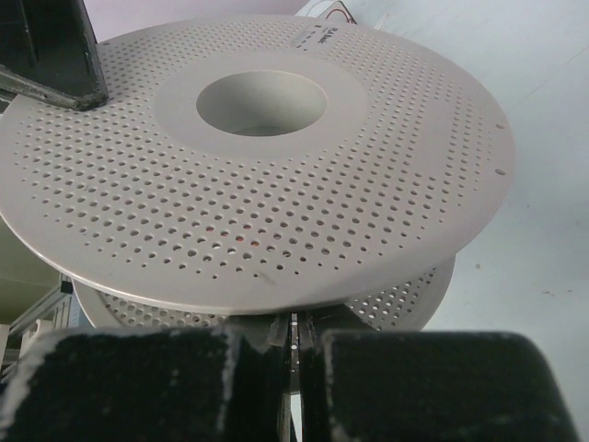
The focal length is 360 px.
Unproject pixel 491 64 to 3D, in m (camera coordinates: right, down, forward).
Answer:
(0.218, -0.179, 0.402)

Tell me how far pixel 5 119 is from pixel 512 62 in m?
0.449

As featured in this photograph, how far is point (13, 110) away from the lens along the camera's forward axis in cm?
14.0

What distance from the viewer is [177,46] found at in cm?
18.2

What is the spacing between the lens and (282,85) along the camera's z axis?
0.548ft

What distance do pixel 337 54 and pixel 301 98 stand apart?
0.035 m

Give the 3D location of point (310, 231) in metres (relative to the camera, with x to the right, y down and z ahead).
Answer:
(0.003, 0.002, 0.103)

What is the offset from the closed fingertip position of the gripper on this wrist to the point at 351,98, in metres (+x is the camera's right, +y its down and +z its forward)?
(0.023, -0.069, 0.002)

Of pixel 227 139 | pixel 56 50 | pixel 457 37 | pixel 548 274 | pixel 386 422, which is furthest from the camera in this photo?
pixel 457 37

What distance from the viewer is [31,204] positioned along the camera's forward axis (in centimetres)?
10.6

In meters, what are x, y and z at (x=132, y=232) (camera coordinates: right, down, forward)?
(-0.047, 0.003, 0.101)

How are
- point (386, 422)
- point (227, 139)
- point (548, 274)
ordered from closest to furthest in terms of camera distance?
point (386, 422) → point (227, 139) → point (548, 274)

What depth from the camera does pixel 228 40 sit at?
0.188 m

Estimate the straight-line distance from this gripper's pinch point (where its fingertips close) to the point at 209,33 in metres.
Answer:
0.135

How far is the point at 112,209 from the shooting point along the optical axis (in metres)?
0.106

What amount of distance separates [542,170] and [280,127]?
0.283 metres

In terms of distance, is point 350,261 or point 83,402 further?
point 350,261

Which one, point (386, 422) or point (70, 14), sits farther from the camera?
point (70, 14)

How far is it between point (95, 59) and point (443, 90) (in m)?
0.153

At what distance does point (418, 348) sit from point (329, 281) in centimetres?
6.0

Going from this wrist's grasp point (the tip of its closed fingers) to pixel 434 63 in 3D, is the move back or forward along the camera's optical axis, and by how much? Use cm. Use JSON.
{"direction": "forward", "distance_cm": 2.6}

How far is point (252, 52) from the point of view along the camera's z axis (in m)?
0.177

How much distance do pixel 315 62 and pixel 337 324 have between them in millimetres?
137

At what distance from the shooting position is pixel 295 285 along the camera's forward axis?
0.300ft

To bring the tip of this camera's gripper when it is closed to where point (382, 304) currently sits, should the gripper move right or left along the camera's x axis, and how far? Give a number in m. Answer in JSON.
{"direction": "right", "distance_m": 0.035}

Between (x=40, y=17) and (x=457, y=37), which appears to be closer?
(x=40, y=17)

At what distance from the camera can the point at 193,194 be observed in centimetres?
11.2
